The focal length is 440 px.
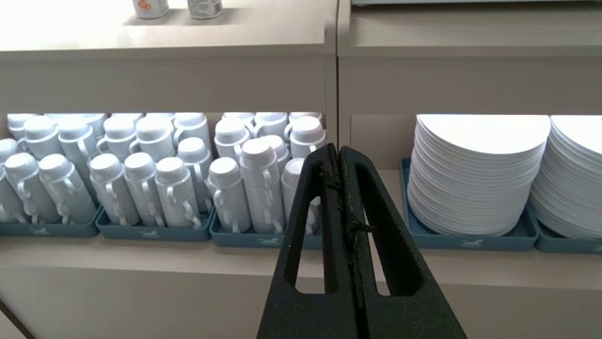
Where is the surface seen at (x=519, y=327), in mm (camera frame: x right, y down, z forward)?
(463, 335, 923)

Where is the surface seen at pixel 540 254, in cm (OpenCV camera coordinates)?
(48.6, 17.3, 88.8)

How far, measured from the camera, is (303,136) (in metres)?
0.894

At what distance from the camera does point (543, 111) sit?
0.585m

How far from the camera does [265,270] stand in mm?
895

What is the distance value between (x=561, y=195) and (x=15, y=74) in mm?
952

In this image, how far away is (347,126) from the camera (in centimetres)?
63.8

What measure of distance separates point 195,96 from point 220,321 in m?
0.608

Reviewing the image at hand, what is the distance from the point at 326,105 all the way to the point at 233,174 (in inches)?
13.03

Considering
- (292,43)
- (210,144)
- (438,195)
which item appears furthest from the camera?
(210,144)

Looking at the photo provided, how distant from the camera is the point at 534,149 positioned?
2.545 feet

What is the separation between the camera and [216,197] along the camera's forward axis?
0.874 metres

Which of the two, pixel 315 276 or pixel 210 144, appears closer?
pixel 315 276

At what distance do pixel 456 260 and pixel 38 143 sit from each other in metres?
0.930

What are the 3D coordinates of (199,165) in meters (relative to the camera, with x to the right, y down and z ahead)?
(-0.216, -0.008, 0.945)

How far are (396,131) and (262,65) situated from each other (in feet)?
1.693

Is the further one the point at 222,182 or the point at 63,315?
the point at 63,315

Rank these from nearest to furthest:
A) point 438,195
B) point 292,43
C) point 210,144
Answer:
1. point 292,43
2. point 438,195
3. point 210,144

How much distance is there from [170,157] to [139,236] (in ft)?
0.660

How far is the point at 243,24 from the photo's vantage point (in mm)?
615

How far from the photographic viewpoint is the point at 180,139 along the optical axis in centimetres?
97.6

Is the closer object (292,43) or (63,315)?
(292,43)

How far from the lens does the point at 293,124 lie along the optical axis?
95.0cm
